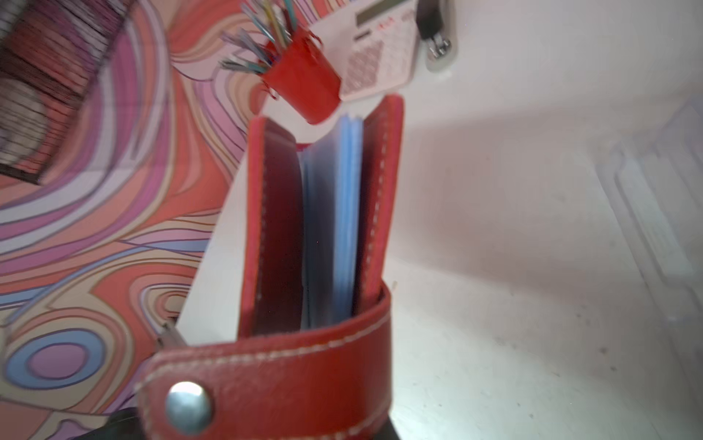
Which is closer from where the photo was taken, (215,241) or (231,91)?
(215,241)

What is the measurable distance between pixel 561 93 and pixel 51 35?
68.7 centimetres

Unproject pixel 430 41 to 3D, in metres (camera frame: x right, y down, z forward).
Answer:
(0.110, -0.199, 0.294)

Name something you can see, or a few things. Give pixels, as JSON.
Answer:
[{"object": "card holder", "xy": [323, 228]}]

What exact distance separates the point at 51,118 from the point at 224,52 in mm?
343

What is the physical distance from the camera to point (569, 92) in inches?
8.52

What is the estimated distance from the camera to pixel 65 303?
42.8 centimetres

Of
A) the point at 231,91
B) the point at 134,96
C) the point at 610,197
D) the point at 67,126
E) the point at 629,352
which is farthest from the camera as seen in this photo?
the point at 231,91

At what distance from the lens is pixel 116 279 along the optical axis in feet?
1.56

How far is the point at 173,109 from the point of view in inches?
20.39

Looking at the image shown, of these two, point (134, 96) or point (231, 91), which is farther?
point (231, 91)

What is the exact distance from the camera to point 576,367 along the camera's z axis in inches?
6.33

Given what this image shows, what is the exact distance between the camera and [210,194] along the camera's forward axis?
589 millimetres

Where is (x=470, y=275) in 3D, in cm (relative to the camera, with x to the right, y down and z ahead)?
(11.4, 4.5, 21.3)

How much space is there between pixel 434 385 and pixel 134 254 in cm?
57.4

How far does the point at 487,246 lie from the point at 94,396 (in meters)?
0.71

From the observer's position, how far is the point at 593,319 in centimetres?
16.3

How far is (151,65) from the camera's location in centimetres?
48.5
